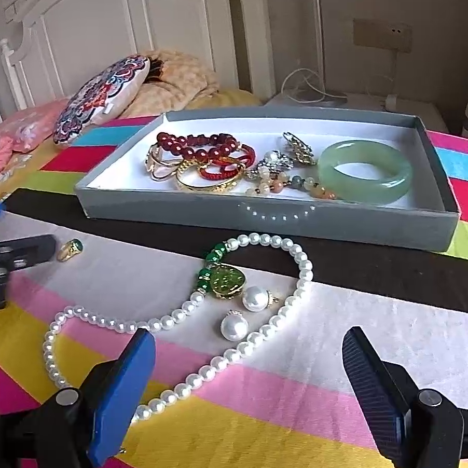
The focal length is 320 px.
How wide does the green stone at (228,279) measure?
20 mm
